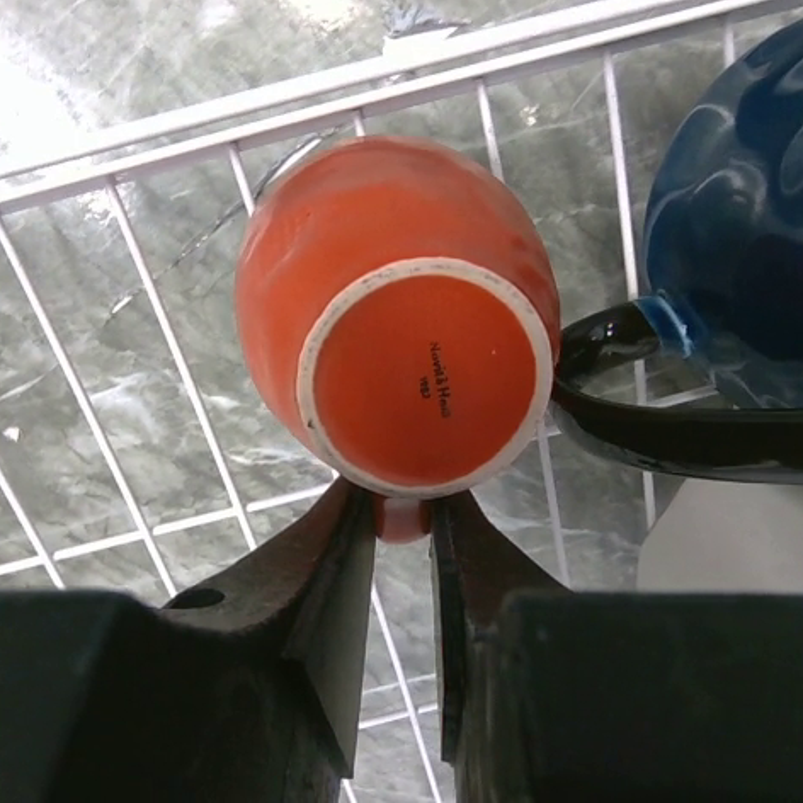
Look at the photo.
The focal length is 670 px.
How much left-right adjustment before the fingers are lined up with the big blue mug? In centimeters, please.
6.4 cm right

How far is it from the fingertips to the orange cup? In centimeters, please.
About 6.4 cm

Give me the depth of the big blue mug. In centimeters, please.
About 10.3 cm

